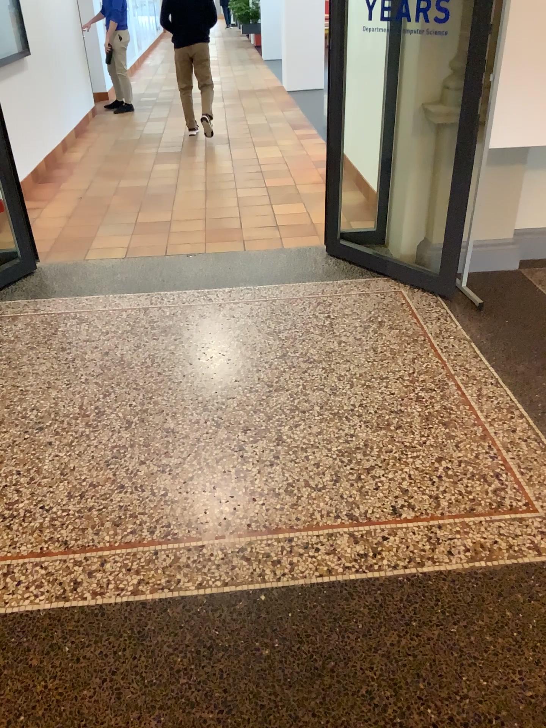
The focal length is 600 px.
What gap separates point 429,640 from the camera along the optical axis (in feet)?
5.04

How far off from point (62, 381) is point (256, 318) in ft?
3.26

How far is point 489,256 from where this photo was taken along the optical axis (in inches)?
137

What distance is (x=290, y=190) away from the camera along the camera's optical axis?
490cm

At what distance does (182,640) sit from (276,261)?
2.53 meters

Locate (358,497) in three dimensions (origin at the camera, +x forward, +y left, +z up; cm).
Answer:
(198, -28, -46)

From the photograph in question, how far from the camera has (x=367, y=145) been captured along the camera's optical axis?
4410mm

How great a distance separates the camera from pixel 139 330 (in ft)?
9.90

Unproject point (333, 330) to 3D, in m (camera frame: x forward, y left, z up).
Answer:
(2.96, -0.30, 0.13)

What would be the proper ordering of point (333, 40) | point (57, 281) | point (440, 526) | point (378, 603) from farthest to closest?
point (57, 281) → point (333, 40) → point (440, 526) → point (378, 603)

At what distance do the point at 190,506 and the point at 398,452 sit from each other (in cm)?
76

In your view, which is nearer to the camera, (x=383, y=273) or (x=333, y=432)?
(x=333, y=432)

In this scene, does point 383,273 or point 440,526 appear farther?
point 383,273

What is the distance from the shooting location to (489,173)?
10.7 ft

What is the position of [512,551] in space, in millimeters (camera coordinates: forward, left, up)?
(1768, -702, -572)

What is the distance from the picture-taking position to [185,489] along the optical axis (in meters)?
2.04

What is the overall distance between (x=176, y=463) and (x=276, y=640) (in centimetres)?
78

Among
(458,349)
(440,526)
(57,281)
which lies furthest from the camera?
(57,281)

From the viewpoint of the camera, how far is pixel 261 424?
2.33m

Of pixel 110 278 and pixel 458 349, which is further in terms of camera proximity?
pixel 110 278

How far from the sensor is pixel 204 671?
1.48 m

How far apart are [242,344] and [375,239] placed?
4.27 feet

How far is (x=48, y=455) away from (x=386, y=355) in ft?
4.86
